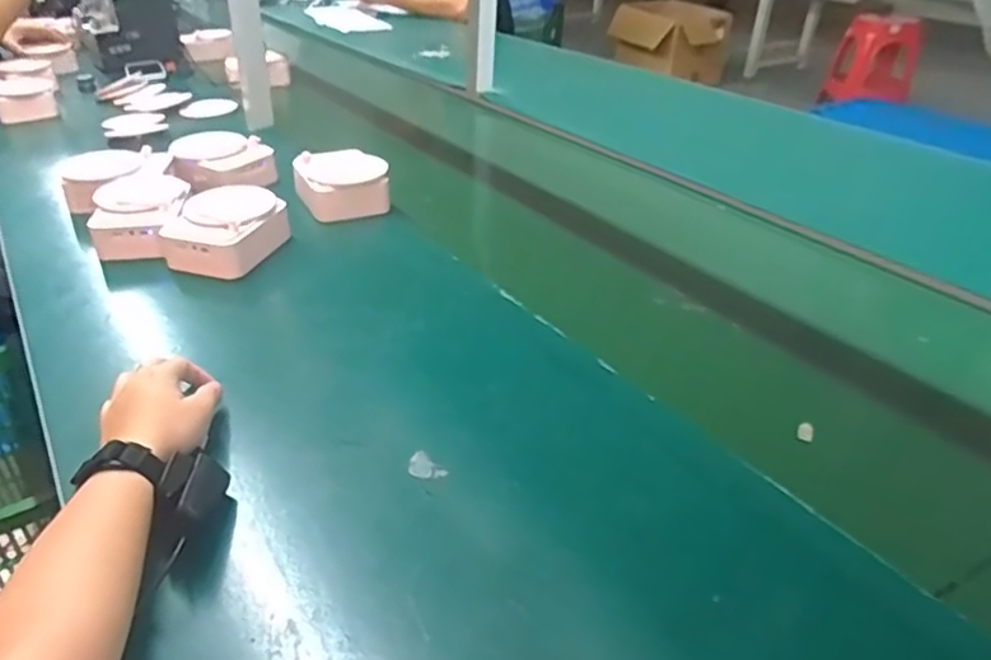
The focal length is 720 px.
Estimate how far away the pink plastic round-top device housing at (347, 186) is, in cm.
91.5
